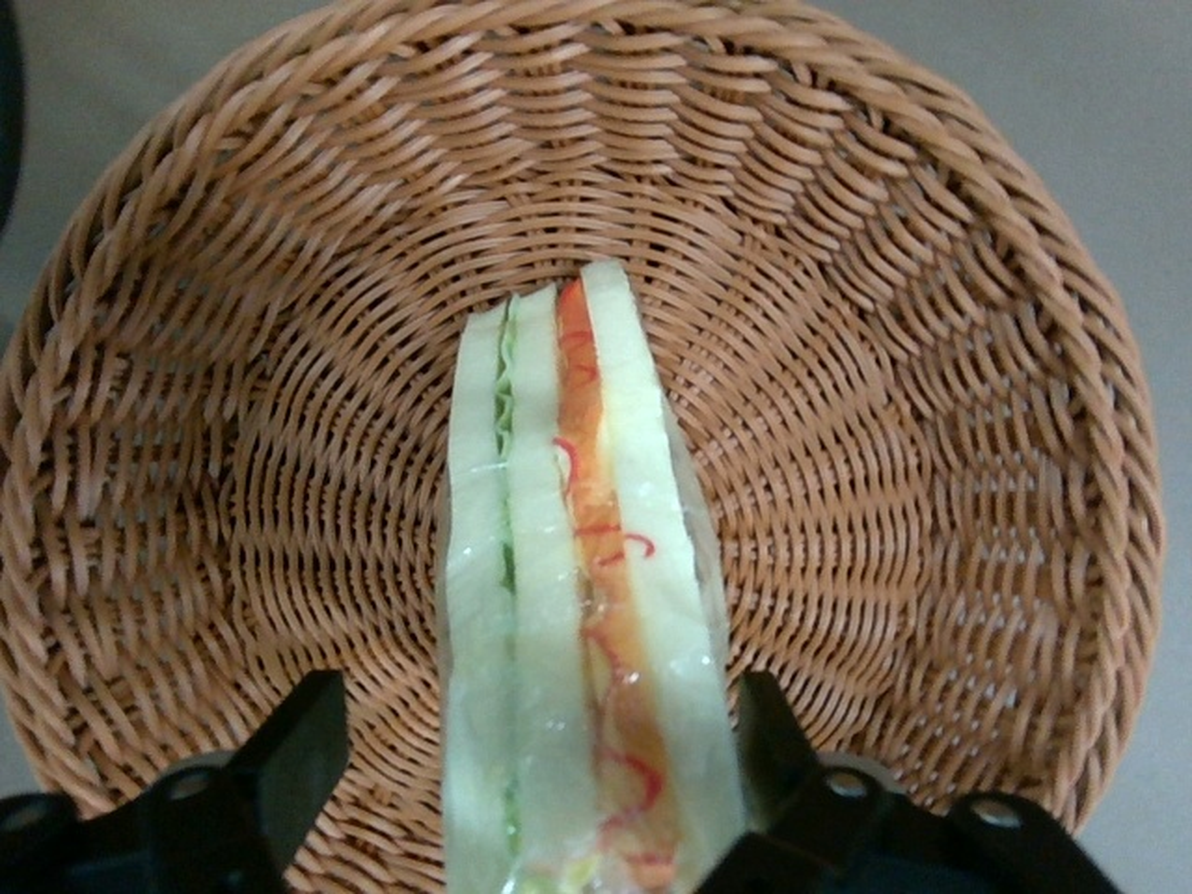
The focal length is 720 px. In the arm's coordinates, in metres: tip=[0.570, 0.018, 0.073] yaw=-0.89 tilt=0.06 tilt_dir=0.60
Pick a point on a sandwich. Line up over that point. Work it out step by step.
Sandwich: at (580, 617)
Spot straight below the gripper: (547, 688)
Gap right in the image ~ 0.008 m
Gap up in the image ~ 0.027 m
Image right, in the arm's axes = (cos(yaw), sin(yaw)) = (cos(-0.89), sin(-0.89)) = (0.629, -0.777)
Image up, in the arm's axes = (-sin(yaw), cos(yaw)) = (0.777, 0.629)
Move = gap right * image right + gap up * image up = 0.008 * (0.629, -0.777) + 0.027 * (0.777, 0.629) = (0.026, 0.011) m
Goal = tip + move = (0.570, 0.018) + (0.026, 0.011) = (0.596, 0.029) m
Length of the move = sqrt(0.026**2 + 0.011**2) = 0.028 m
Already lined up (within 0.02 m)? 0.028 >= 0.02, so no
